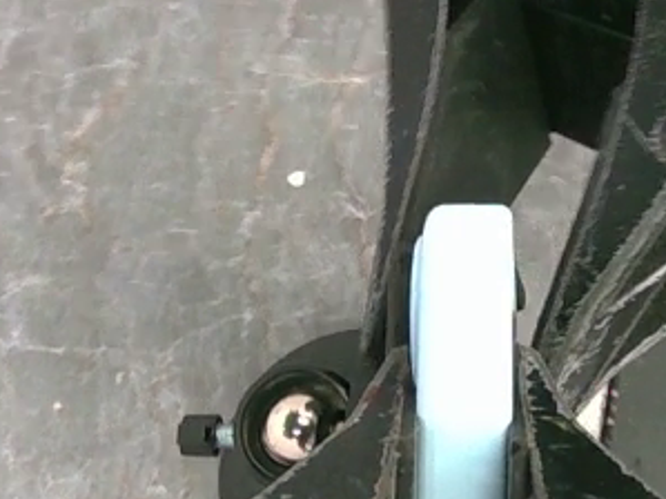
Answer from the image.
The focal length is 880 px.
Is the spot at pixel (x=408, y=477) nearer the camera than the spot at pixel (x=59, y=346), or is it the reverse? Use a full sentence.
Comparing the spot at pixel (x=408, y=477) with the spot at pixel (x=59, y=346), the nearer to the camera is the spot at pixel (x=408, y=477).
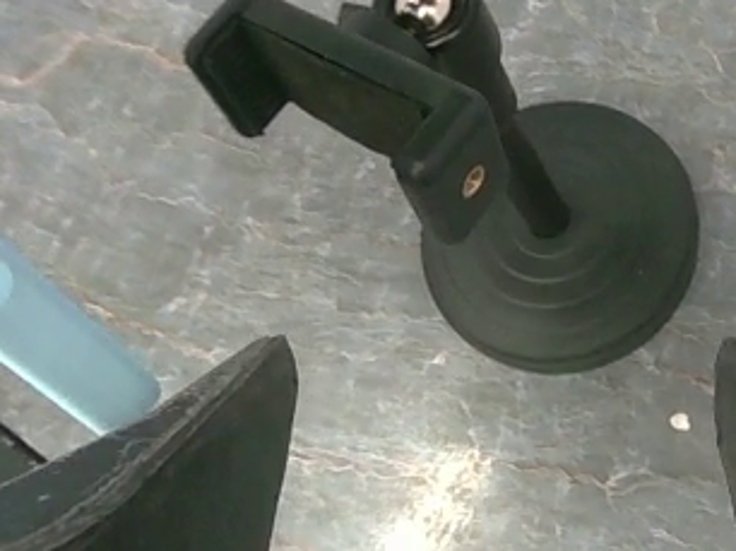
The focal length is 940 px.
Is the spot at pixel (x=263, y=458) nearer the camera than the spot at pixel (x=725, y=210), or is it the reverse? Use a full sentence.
Comparing the spot at pixel (x=263, y=458) with the spot at pixel (x=725, y=210), the nearer to the camera is the spot at pixel (x=263, y=458).
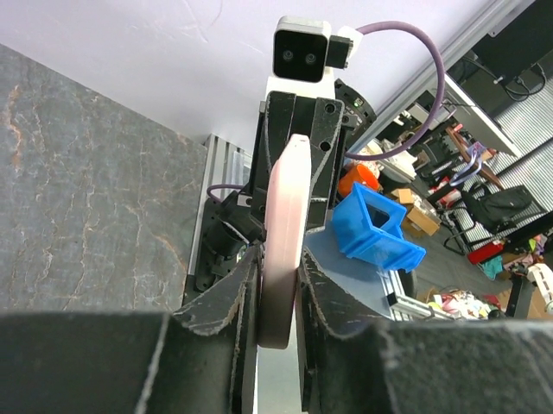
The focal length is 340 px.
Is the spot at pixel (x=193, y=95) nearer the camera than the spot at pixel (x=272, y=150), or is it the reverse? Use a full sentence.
Comparing the spot at pixel (x=193, y=95) with the spot at pixel (x=272, y=150), the nearer to the camera is the spot at pixel (x=272, y=150).
